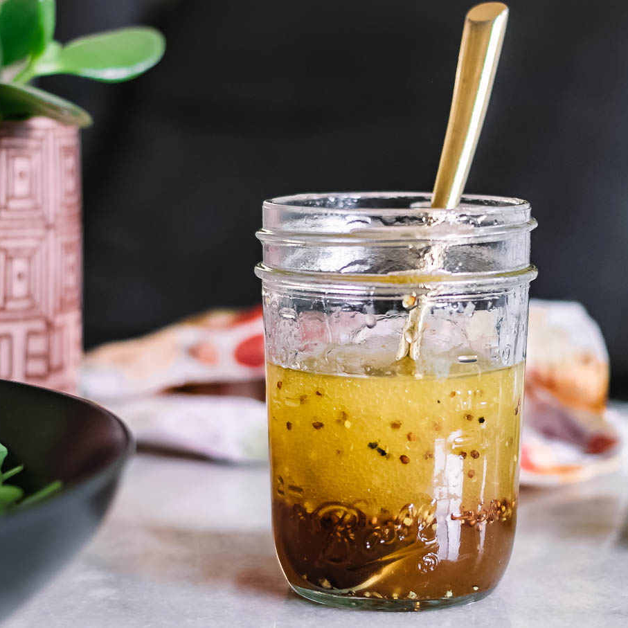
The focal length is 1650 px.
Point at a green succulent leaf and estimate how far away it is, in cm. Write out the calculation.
Location: (106, 55)
Endpoints: (34, 68), (163, 45)
Span in the image = √((163 − 34)² + (68 − 45)²) = 131 px
Real span ≈ 4.2 cm
Depth = focal length × real span ÷ span in the image = 1650 × 4.2 ÷ 131 = 52.9 cm
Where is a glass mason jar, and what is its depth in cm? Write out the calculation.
Location: (395, 392)
Endpoints: (392, 607), (395, 195)
Span in the image = √((395 − 392)² + (607 − 195)²) = 412 px
Real span ≈ 10.3 cm
Depth = focal length × real span ÷ span in the image = 1650 × 10.3 ÷ 412 = 41.2 cm
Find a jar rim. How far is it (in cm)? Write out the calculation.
Location: (388, 219)
Endpoints: (262, 220), (536, 220)
Span in the image = 536 − 262 = 274 px
Real span ≈ 6.8 cm
Depth = focal length × real span ÷ span in the image = 1650 × 6.8 ÷ 274 = 40.9 cm
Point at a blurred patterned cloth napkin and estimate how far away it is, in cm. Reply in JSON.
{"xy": [231, 413], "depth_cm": 57.9}
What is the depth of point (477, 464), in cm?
41.2
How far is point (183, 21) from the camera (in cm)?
79.7
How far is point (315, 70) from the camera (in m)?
0.774
